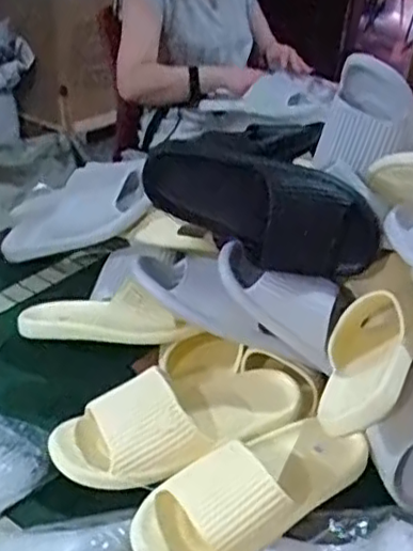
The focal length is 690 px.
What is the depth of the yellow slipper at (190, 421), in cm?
73.3
